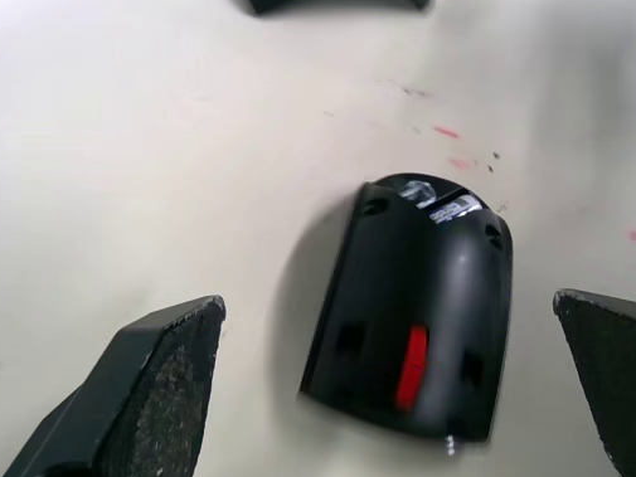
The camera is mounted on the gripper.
How far is the surface at column 302, row 419 away from the surface at column 375, row 164 (millimetres)? Just the number. 112
How much distance separates the camera from the surface at column 603, row 129 (millimetres)? Just the number. 238
i need the depth for the surface at column 375, row 164
In millimetres, please. Just the number. 211
How far does the surface at column 436, row 472 sit from the surface at column 321, row 209 (millimetres)? Just the number. 102
